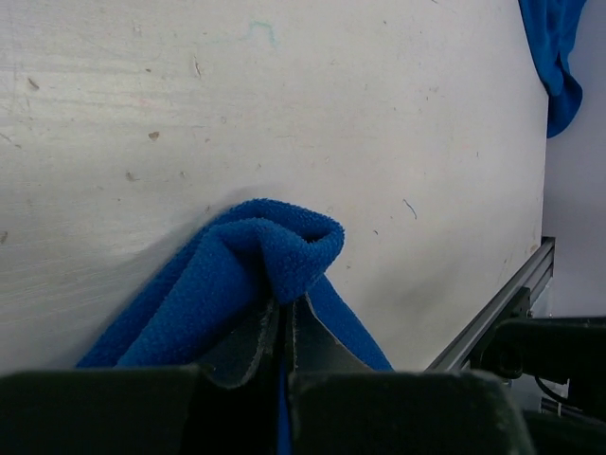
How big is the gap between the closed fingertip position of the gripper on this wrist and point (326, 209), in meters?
0.05

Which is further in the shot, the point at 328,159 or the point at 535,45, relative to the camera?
the point at 535,45

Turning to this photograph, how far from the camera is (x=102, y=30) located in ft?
0.35

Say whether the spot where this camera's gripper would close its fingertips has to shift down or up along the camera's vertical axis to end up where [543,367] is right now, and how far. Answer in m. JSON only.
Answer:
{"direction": "down", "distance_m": 0.046}

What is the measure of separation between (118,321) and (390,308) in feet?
0.57

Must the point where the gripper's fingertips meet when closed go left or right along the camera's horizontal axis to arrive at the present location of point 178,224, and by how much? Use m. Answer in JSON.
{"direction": "left", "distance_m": 0.037}

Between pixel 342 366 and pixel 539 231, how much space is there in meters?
0.61

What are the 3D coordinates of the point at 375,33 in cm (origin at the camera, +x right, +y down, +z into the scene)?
(3.7, -11.0, 20.5)

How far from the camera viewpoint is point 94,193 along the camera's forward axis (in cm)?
10.8

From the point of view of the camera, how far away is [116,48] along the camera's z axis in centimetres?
10.9

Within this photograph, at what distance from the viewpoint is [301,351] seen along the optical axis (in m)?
0.08

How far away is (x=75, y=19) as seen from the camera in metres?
0.10

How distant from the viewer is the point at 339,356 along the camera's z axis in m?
0.08

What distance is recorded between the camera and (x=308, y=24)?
0.17m

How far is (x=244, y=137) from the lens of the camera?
14.6cm

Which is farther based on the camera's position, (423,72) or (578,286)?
(578,286)

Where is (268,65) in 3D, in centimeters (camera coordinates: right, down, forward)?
(-1.7, -6.8, 15.1)

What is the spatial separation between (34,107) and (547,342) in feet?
0.71

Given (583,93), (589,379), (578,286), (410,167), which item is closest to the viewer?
(589,379)

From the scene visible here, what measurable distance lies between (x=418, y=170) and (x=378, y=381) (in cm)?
24.1

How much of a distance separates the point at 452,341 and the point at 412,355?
78 mm

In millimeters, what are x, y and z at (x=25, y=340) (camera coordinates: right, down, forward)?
(-76, 30, 98)

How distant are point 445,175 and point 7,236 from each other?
0.27 m

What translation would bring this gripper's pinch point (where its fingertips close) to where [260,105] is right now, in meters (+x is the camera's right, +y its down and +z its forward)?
(-0.012, -0.075, 0.002)

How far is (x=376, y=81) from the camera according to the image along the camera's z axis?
0.21 m

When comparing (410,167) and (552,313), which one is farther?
(552,313)

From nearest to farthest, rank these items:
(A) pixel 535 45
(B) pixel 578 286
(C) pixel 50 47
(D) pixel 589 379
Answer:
(C) pixel 50 47, (D) pixel 589 379, (A) pixel 535 45, (B) pixel 578 286
